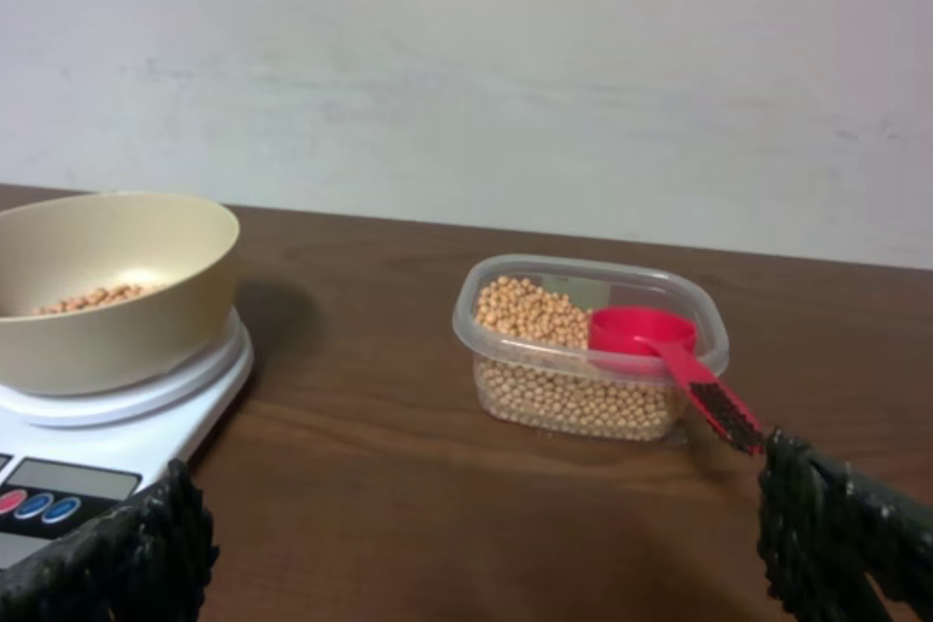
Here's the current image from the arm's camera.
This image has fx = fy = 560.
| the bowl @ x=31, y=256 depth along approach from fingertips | 27 centimeters |
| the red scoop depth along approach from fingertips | 25 centimeters |
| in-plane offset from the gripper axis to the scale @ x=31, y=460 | 22 centimeters left / 12 centimeters down |
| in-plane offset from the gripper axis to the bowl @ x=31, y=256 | 29 centimeters left / 5 centimeters down |
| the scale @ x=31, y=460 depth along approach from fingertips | 15 centimeters |
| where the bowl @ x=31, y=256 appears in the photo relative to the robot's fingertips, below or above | above |
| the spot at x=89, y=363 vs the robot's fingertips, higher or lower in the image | higher |
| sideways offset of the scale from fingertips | 22 centimeters left |
